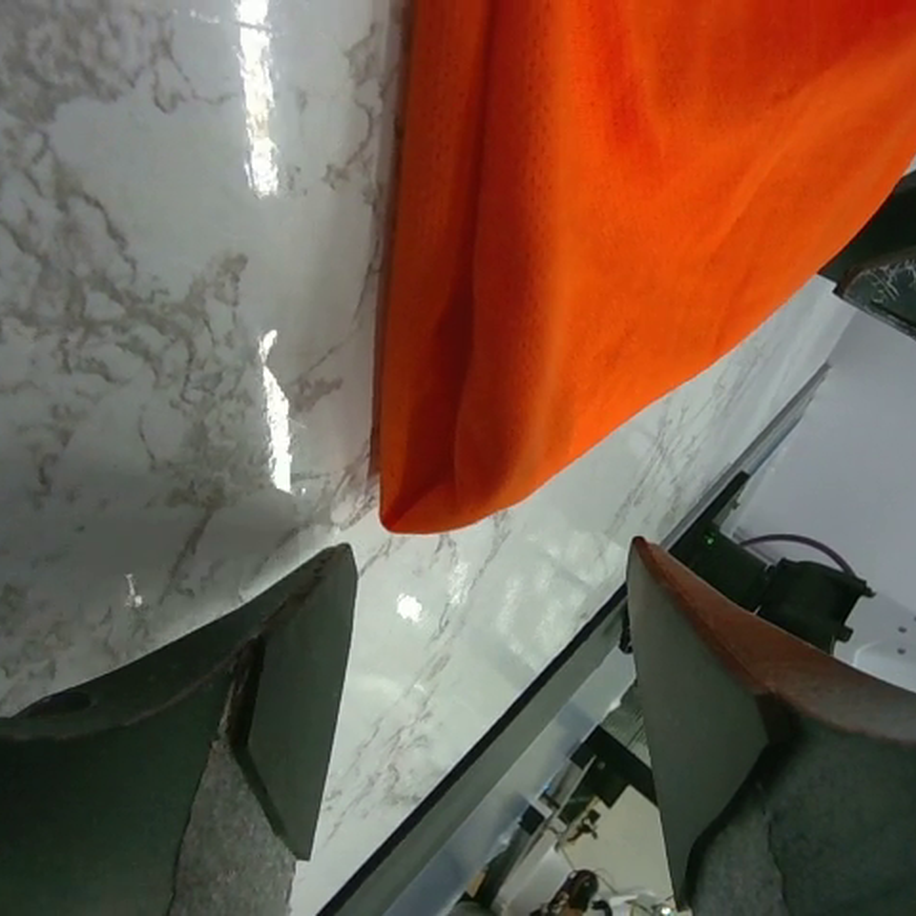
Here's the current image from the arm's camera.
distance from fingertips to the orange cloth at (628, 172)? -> about 7.6 cm
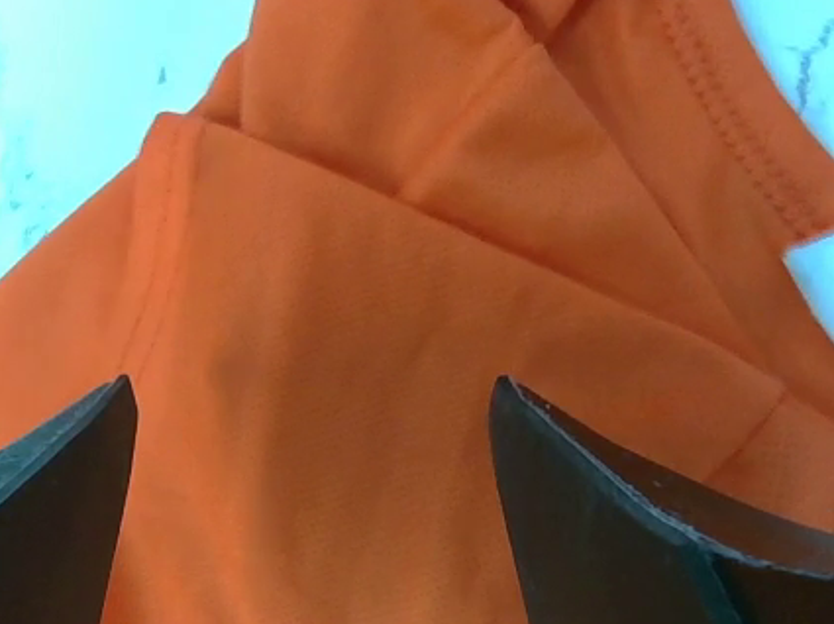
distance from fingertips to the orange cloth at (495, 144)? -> about 6.2 cm
